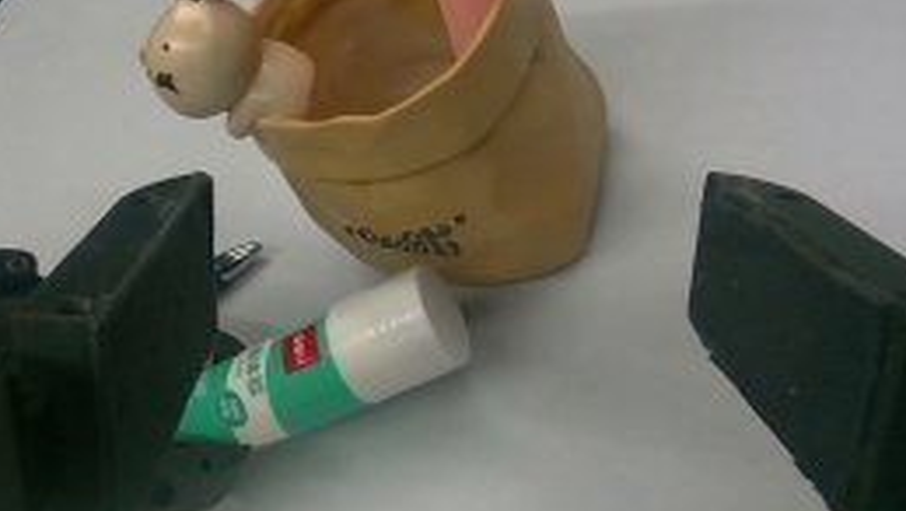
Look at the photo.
Determine whether the white cap at [397, 327] is narrower than 6.8 cm. True or false? true
Next: the tan bag-shaped pen pot at [435, 159] or the white cap at [397, 327], which is closer to the camera? tan bag-shaped pen pot
